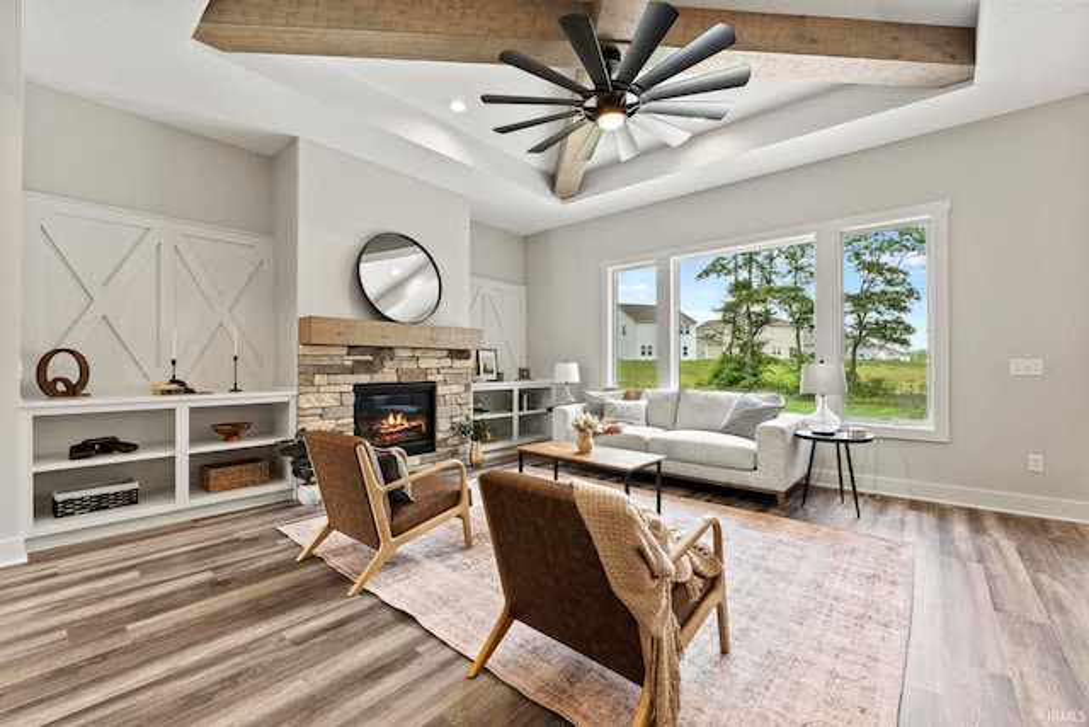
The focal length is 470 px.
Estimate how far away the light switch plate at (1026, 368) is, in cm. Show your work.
Endpoints: (1009, 367), (1043, 367)
Real span ~ 26.6 cm
Apparent span = 1043 - 1009 = 34 px
Depth = focal length * real span / apparent span = 470 * 26.6 / 34 = 367.7 cm
